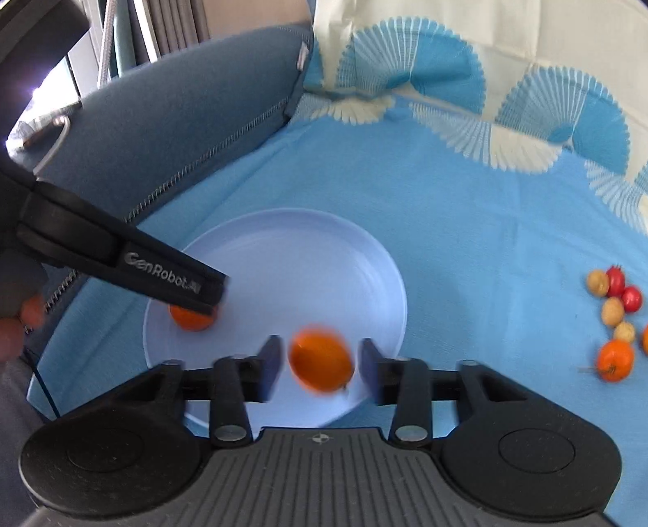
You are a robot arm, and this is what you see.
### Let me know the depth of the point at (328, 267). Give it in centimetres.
25.6 centimetres

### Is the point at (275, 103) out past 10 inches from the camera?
Yes

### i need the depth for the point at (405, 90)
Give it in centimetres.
46.2 centimetres

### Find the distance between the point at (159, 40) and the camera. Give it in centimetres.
54.4 centimetres

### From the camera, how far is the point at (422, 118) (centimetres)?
44.3 centimetres

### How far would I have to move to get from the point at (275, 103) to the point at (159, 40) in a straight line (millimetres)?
464 millimetres

